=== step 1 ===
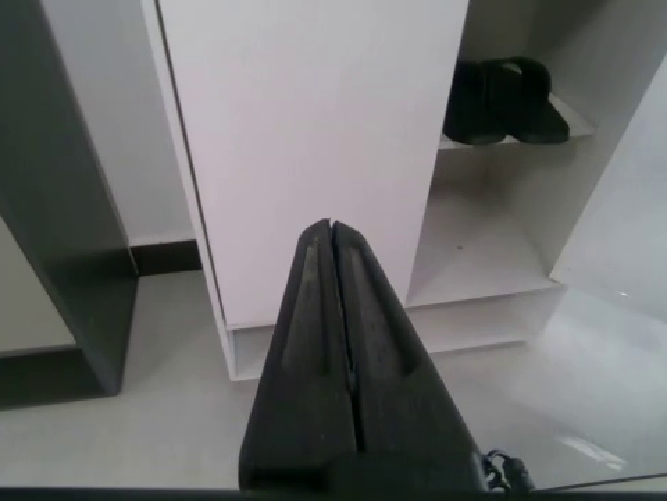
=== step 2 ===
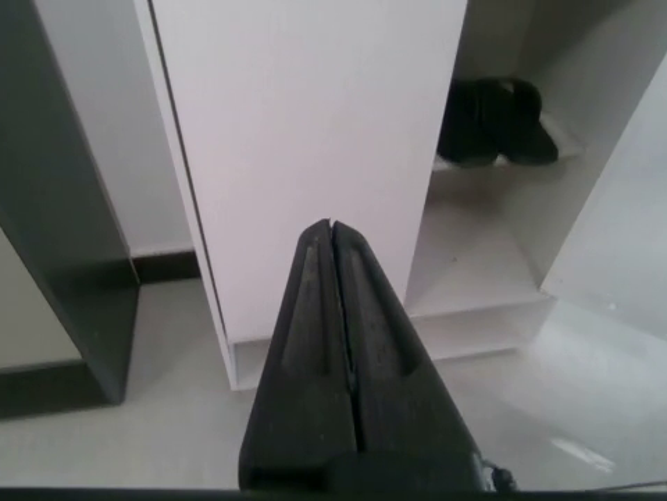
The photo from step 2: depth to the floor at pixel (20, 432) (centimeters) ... 67.2
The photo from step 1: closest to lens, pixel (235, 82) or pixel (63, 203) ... pixel (235, 82)
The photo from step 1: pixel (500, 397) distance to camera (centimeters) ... 74.6
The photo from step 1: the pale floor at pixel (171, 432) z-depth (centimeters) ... 66.2
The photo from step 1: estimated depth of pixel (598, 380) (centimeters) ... 77.8
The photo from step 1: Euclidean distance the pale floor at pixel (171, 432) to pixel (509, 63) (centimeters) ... 73.4
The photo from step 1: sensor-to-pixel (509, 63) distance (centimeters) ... 67.6
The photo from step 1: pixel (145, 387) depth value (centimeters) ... 71.2
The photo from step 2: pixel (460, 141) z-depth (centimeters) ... 60.9
